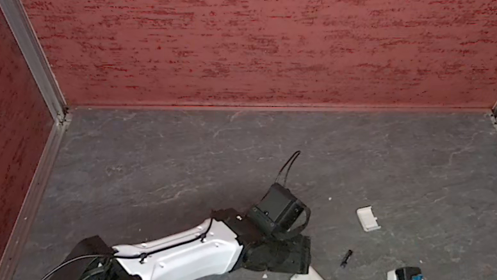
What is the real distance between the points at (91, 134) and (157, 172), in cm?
22.1
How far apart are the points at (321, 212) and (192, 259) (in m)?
0.529
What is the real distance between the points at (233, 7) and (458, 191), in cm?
66.7
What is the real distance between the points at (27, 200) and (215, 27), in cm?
60.9
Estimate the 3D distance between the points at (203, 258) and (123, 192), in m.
0.552
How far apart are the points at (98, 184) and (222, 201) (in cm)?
29.6
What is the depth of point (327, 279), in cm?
93.3
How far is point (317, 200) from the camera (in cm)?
105.9
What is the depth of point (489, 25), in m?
1.077
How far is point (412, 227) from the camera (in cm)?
101.6
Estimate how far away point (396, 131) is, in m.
1.205
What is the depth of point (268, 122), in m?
1.215
